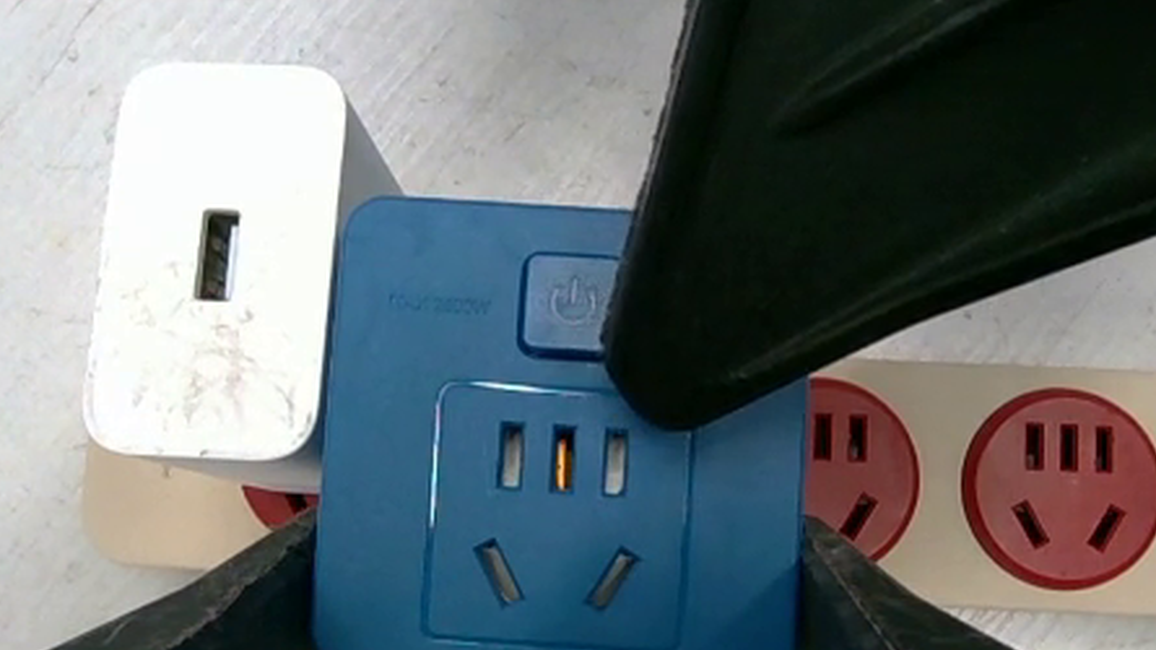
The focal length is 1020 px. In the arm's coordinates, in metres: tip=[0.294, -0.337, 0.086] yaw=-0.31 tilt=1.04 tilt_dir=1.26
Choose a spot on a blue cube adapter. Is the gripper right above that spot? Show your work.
Blue cube adapter: pixel (518, 531)
Where the gripper would land: (562, 538)
Offset right in the image ~ -0.004 m
Offset up in the image ~ 0.000 m
Image right, in the arm's axes = (cos(yaw), sin(yaw)) = (cos(-0.31), sin(-0.31)) = (0.952, -0.305)
Image up, in the arm's axes = (-sin(yaw), cos(yaw)) = (0.305, 0.952)
Move = offset right * image right + offset up * image up = -0.004 * (0.952, -0.305) + 0.000 * (0.305, 0.952) = (-0.004, 0.001) m
New position = tip + move = (0.294, -0.337) + (-0.004, 0.001) = (0.290, -0.336) m
Length of the move = sqrt((-0.004)**2 + 0.001**2) = 0.004 m
Lined up (within 0.02 m)? 0.004 < 0.02, so yes
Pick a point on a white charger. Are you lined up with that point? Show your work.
White charger: pixel (240, 165)
Where the gripper would land: (562, 538)
Offset right in the image ~ -0.042 m
Offset up in the image ~ 0.050 m
Image right, in the arm's axes = (cos(yaw), sin(yaw)) = (cos(-0.31), sin(-0.31)) = (0.952, -0.305)
Image up, in the arm's axes = (-sin(yaw), cos(yaw)) = (0.305, 0.952)
Move = offset right * image right + offset up * image up = -0.042 * (0.952, -0.305) + 0.050 * (0.305, 0.952) = (-0.025, 0.060) m
New position = tip + move = (0.294, -0.337) + (-0.025, 0.060) = (0.269, -0.277) m
Length of the move = sqrt((-0.025)**2 + 0.060**2) = 0.065 m
Lined up (within 0.02 m)? 0.065 >= 0.02, so no
